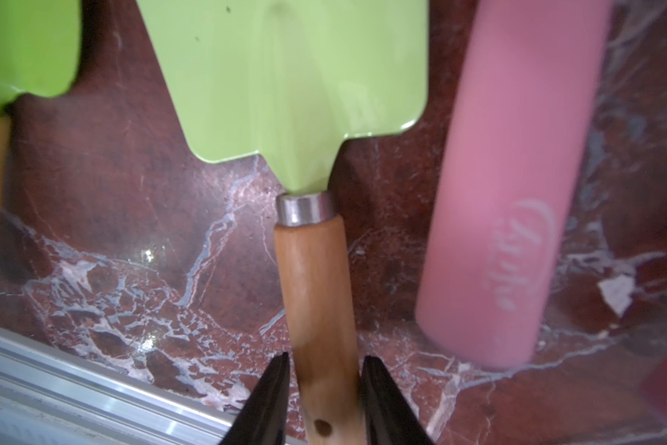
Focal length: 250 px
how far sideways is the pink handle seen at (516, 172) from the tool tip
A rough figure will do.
right by 4 cm
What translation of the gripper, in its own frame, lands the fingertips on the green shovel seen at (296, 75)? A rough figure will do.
left by 1 cm, up by 9 cm, forward by 2 cm
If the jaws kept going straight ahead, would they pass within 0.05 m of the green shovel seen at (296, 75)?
no
